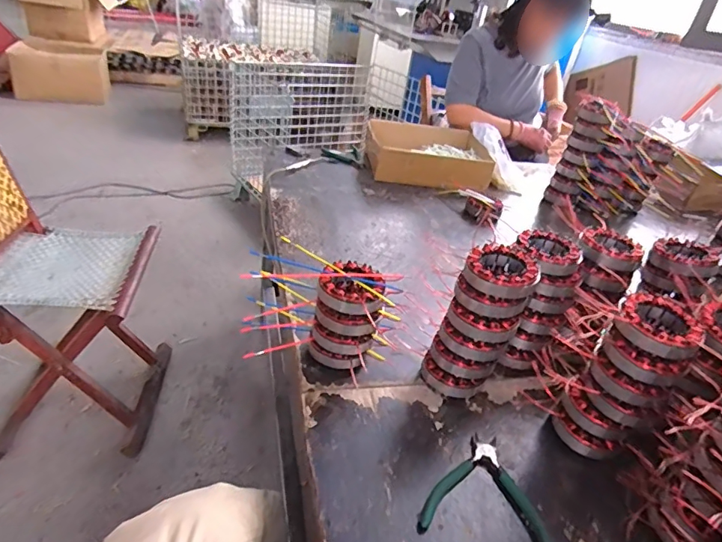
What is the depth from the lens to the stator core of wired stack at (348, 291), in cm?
61.4
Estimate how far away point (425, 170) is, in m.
1.296
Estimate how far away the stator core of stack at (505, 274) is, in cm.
58.4
